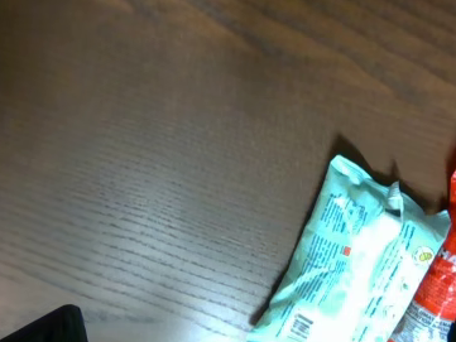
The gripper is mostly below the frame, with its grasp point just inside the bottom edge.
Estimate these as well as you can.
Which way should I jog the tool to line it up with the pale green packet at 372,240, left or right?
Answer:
right
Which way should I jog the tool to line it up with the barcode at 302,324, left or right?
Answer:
right
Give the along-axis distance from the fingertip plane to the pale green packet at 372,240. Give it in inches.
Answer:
5.0 in
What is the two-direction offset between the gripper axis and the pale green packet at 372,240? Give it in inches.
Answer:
2.5 in right, 2.4 in down
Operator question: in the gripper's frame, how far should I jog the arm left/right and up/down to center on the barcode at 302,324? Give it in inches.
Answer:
0.9 in right, 4.5 in down
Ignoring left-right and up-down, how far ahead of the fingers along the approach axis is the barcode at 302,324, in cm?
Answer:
11.7 cm
